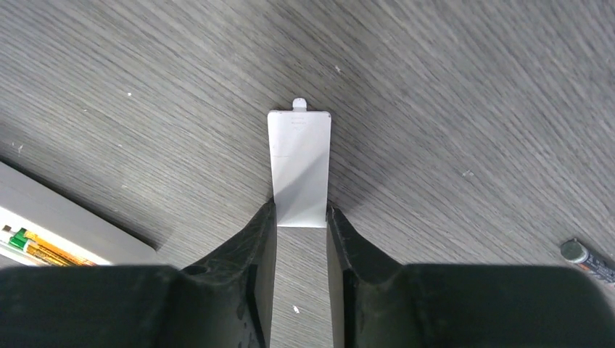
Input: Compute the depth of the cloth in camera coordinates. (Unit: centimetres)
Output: I can't see the cloth here.
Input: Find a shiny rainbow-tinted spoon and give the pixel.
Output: I don't see any shiny rainbow-tinted spoon in this image.
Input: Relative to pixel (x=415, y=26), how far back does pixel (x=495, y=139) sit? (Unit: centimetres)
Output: Roughly 2.4 cm.
